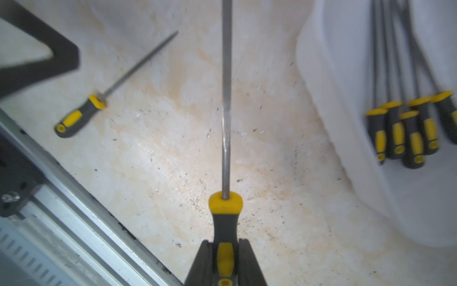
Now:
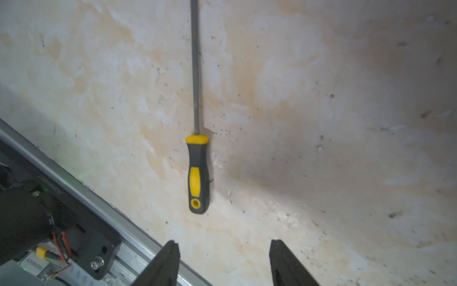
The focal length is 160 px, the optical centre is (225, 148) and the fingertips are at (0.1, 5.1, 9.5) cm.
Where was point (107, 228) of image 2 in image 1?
[31, 167]
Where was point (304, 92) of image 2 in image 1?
[204, 102]
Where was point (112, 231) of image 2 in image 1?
[36, 171]
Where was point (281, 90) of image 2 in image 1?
[193, 98]
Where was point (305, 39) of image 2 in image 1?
[208, 75]
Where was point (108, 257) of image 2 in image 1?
[25, 194]
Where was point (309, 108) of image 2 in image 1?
[206, 112]
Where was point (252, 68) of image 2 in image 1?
[180, 80]
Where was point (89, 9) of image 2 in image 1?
out of view
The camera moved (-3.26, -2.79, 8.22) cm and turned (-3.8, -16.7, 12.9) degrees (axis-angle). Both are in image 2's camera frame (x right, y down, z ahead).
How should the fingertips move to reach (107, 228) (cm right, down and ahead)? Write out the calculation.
In image 1: (31, 167)
Lens distortion: small, but non-square pixels can throw off triangulation
Estimated depth ≈ 17.3 cm
Right of the camera ≈ -12.7 cm
Down from the camera ≈ 8.1 cm
From the fingertips = (right, down, depth) - fingertips = (-12.7, 8.1, 17.3) - (0.1, 5.1, 9.5) = (-12.8, 3.0, 7.8) cm
Between the fingers? no
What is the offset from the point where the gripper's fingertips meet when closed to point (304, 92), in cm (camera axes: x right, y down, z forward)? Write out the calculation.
In image 1: (204, 102)
Lens distortion: small
With the camera's turn undone = (204, 102) rotated by (3.8, 16.7, -12.9) degrees = (239, 91)
Parallax in x = 239 - 304 = -65 px
Pixels from centre = 239 - 225 = 14 px
Depth = (focal length * move right - pixels from centre * move ahead) / parallax = (160 * (-3.26) - 14 * 8.22) / (-65) = (-521.6 - 115.08) / (-65) = -636.68 / (-65) = 9.8 cm
Right of the camera ≈ 4.8 cm
Down from the camera ≈ -3.2 cm
From the fingertips = (right, down, depth) - fingertips = (4.8, -3.2, 9.8) - (0.1, 5.1, 9.5) = (4.7, -8.3, 0.3) cm
Between the fingers? no
